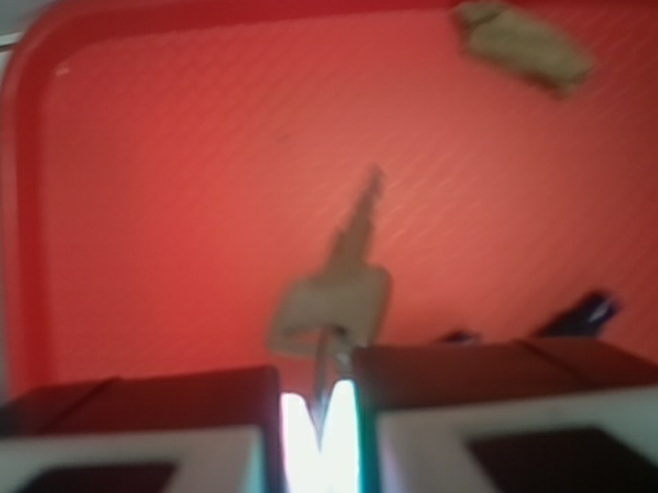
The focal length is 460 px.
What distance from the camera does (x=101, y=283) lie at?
0.724ft

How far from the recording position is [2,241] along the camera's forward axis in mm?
212

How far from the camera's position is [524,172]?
204 mm

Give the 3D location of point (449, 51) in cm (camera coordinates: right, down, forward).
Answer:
(5.5, -8.9, 20.7)

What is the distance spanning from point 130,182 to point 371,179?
117 millimetres

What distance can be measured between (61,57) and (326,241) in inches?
6.42

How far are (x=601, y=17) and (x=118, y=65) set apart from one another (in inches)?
9.14

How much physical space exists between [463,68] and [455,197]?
0.194 ft

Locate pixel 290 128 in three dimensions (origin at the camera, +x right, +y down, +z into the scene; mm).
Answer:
(-18, -55, 213)

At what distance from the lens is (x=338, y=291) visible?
20.9cm

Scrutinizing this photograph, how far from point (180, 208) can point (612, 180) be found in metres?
0.20

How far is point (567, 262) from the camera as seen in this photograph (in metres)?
0.20

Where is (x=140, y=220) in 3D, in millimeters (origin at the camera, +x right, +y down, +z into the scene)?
(-91, -12, 219)

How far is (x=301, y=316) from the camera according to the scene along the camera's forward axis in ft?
0.69

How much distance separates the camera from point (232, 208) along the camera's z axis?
0.21 metres

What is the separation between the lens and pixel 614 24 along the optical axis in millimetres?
202

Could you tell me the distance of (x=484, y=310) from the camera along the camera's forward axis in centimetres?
20.5

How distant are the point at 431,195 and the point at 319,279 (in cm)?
6.3
